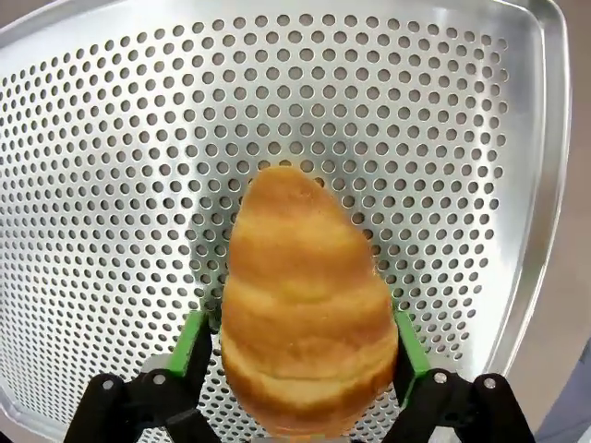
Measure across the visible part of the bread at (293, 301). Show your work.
Real size ≈ 5.6 cm
Edges: (224, 299), (391, 305)
Size in the image = √((391 - 224)² + (305 - 299)²) = 167 px
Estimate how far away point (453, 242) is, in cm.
13.1
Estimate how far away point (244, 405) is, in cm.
10.5
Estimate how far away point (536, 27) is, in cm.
9.6
